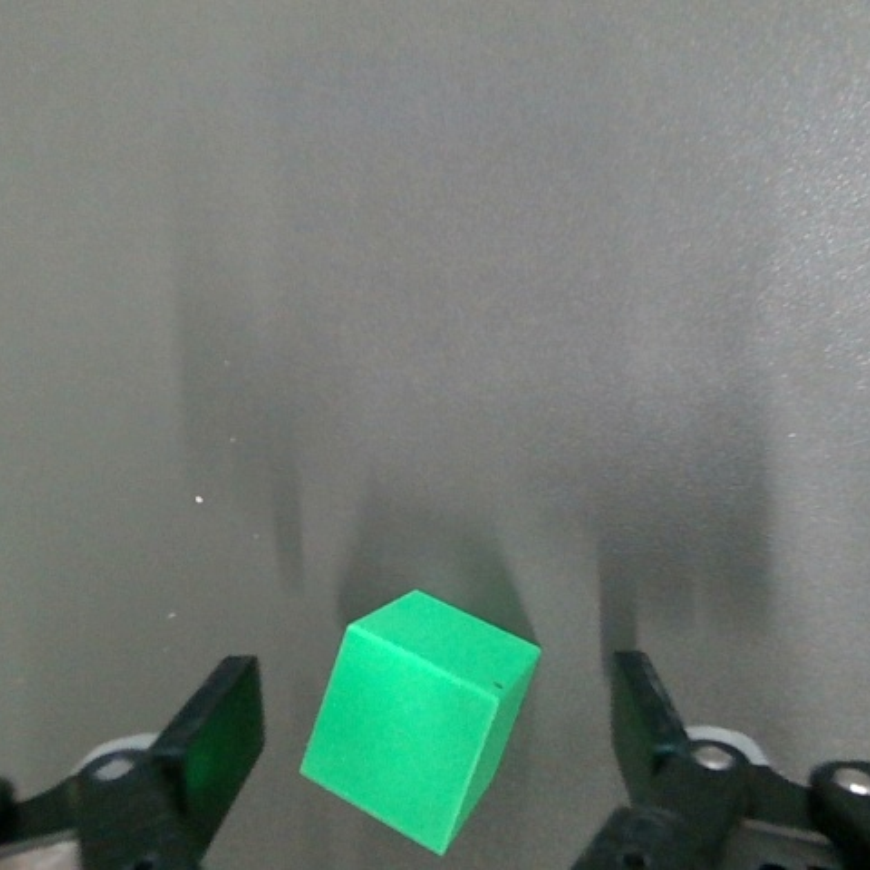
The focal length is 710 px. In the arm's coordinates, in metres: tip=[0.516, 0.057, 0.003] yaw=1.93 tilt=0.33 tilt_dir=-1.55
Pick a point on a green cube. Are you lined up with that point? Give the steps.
Green cube: pixel (419, 740)
Where the gripper would land: (438, 708)
Offset right in the image ≈ 0.007 m, after correcting for the viewing angle (in raw pixels, the point is left of the landing spot)
Offset up in the image ≈ 0.005 m, after correcting for the viewing angle (in raw pixels, the point is below the landing spot)
Image right, in the arm's axes = (cos(yaw), sin(yaw)) = (cos(1.93), sin(1.93)) = (-0.352, 0.936)
Image up, in the arm's axes = (-sin(yaw), cos(yaw)) = (-0.936, -0.352)
Move = offset right × image right + offset up × image up = 0.007 × (-0.352, 0.936) + 0.005 × (-0.936, -0.352) = (-0.007, 0.005) m
New position = tip + move = (0.516, 0.057) + (-0.007, 0.005) = (0.509, 0.062) m
Length of the move = √((-0.007)² + 0.005²) = 0.009 m
Lined up (within 0.02 m)? 0.009 < 0.02, so yes
